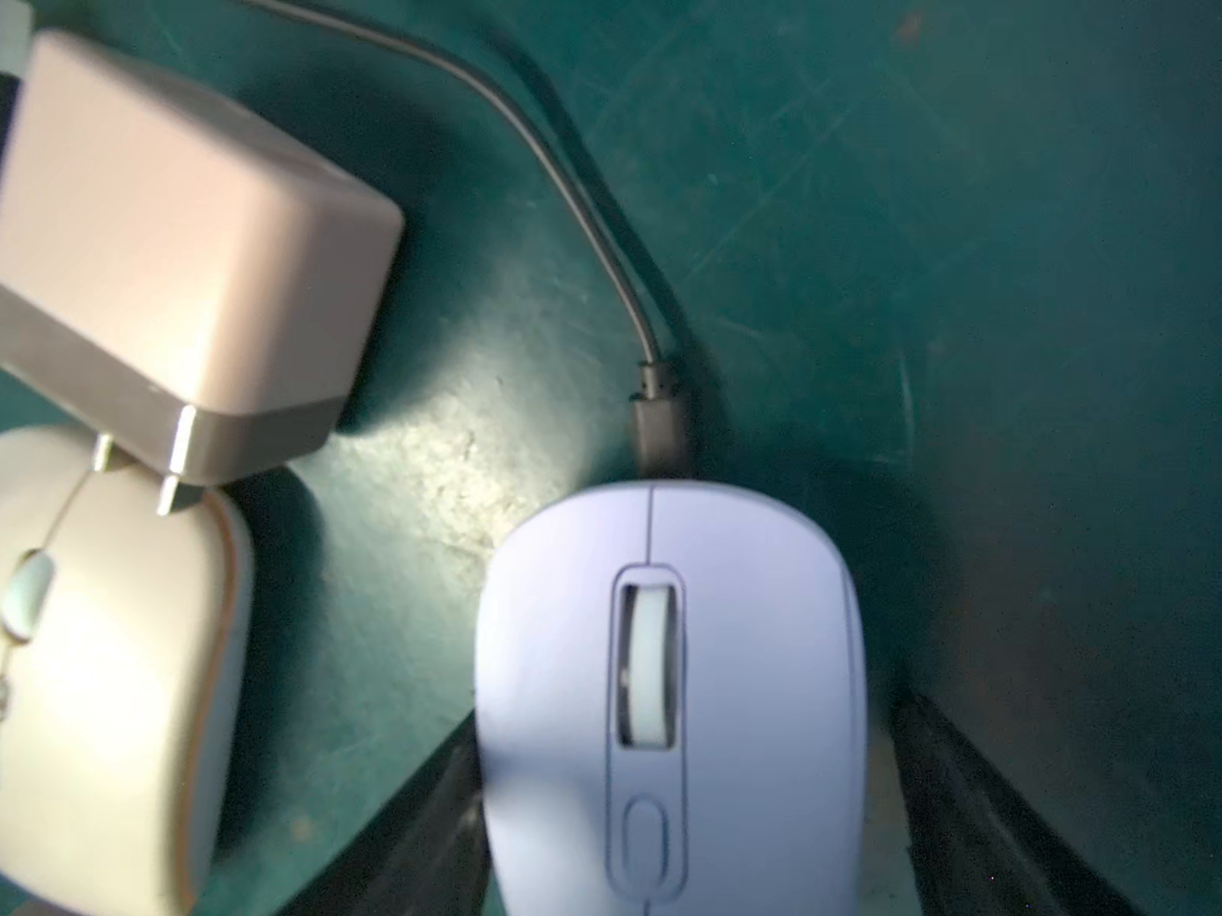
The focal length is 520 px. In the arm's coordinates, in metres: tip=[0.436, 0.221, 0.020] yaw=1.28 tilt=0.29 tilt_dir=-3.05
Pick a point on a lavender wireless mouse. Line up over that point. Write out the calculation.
Lavender wireless mouse: pixel (671, 686)
Spot straight below the gripper: (691, 742)
Error right in the picture ≈ 0.000 m
Error up in the picture ≈ 0.025 m
Picture right, in the arm's axes = (cos(yaw), sin(yaw)) = (cos(1.28), sin(1.28)) = (0.287, 0.958)
Picture up, in the arm's axes = (-sin(yaw), cos(yaw)) = (-0.958, 0.287)
Move = error right × picture right + error up × picture up = 0.000 × (0.287, 0.958) + 0.025 × (-0.958, 0.287) = (-0.024, 0.007) m
New position = tip + move = (0.436, 0.221) + (-0.024, 0.007) = (0.412, 0.228) m
Distance to move = √((-0.024)² + 0.007²) = 0.025 m
Lined up before the move (within 0.02 m)? 0.025 ≥ 0.02, so no
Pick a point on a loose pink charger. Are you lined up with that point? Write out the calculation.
Loose pink charger: pixel (178, 248)
Spot straight below the gripper: (691, 742)
Error right in the picture ≈ -0.067 m
Error up in the picture ≈ 0.078 m
Picture right, in the arm's axes = (cos(yaw), sin(yaw)) = (cos(1.28), sin(1.28)) = (0.287, 0.958)
Picture up, in the arm's axes = (-sin(yaw), cos(yaw)) = (-0.958, 0.287)
Move = error right × picture right + error up × picture up = -0.067 × (0.287, 0.958) + 0.078 × (-0.958, 0.287) = (-0.094, -0.042) m
New position = tip + move = (0.436, 0.221) + (-0.094, -0.042) = (0.342, 0.179) m
Distance to move = √((-0.094)² + (-0.042)²) = 0.103 m
Lined up (within 0.02 m)? 0.103 ≥ 0.02, so no
